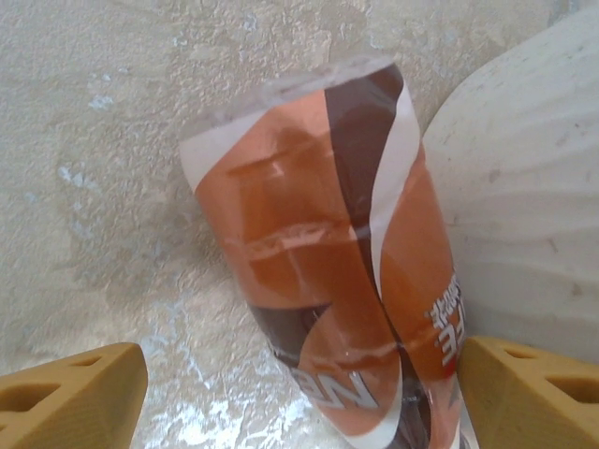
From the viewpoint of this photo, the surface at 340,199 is 72 millimeters away.
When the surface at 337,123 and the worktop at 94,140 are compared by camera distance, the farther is the worktop at 94,140.
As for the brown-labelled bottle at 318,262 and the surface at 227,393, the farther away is the surface at 227,393.
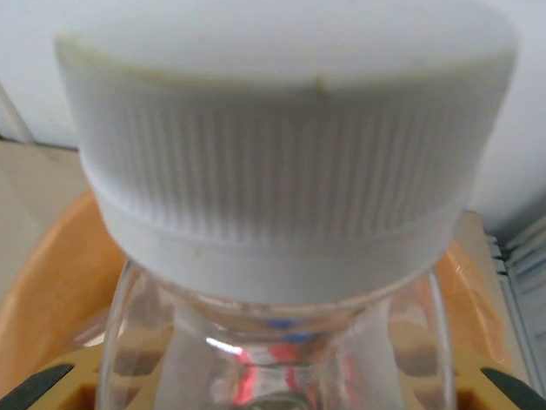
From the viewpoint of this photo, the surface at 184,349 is 73 millimeters away.
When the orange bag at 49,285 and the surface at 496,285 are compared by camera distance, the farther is the surface at 496,285.
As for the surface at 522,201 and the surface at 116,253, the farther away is the surface at 522,201.
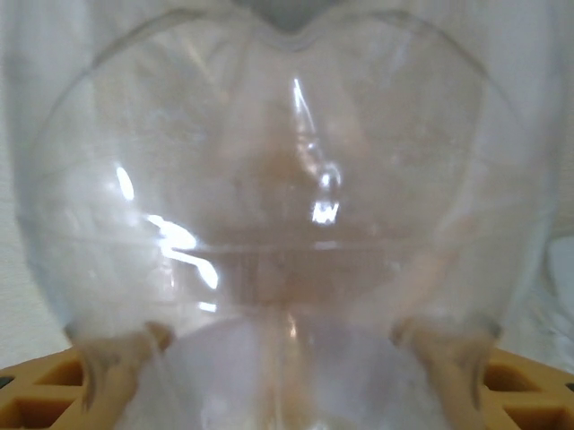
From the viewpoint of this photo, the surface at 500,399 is 57 millimeters away.
